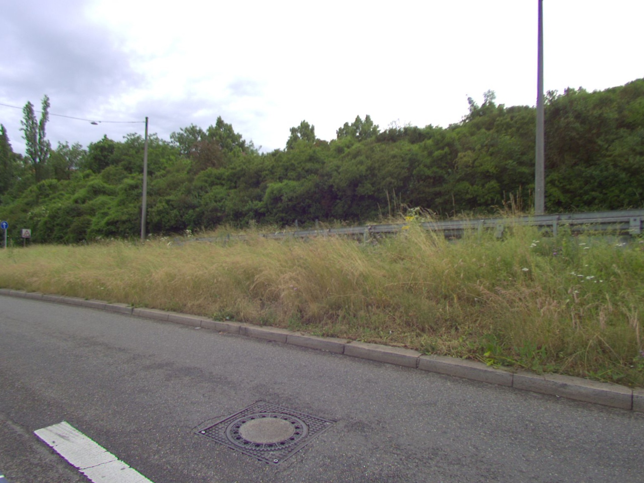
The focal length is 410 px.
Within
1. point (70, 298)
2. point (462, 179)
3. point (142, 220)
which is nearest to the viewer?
point (70, 298)

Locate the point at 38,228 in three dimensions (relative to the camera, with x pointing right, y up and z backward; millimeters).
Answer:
(-33424, 1458, -45694)

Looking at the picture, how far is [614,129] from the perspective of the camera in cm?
1999

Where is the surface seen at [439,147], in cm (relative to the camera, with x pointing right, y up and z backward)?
(693, 539, -2499)

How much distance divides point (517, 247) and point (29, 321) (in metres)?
9.00

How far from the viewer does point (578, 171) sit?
1999 centimetres

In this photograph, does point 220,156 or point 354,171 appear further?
point 220,156

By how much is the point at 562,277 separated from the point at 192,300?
20.9 ft

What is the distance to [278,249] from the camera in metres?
9.51

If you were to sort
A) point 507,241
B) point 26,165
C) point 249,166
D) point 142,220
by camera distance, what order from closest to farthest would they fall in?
point 507,241
point 142,220
point 249,166
point 26,165

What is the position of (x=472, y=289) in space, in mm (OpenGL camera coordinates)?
(2141, -664, -6090)

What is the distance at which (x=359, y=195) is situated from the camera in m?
25.6

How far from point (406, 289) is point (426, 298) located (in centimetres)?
63

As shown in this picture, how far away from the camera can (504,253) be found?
6622 mm

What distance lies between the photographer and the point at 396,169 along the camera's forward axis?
25632mm

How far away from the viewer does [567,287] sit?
507 centimetres

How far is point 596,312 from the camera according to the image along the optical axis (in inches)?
178

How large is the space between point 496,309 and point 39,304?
427 inches

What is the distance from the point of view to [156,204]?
115 ft

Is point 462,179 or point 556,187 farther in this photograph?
point 462,179

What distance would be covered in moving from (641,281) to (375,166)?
21.2 m

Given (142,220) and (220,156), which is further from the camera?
(220,156)

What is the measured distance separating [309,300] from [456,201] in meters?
18.2
